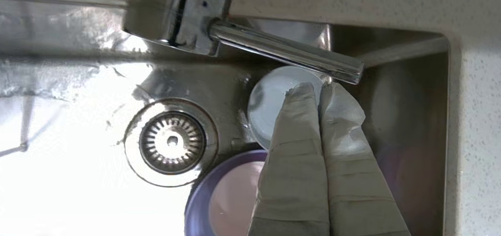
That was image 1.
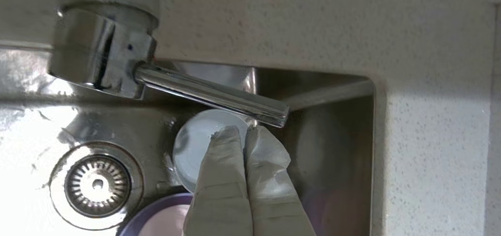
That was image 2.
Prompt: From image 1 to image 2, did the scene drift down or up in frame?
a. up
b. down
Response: b

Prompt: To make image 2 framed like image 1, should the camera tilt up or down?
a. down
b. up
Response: a

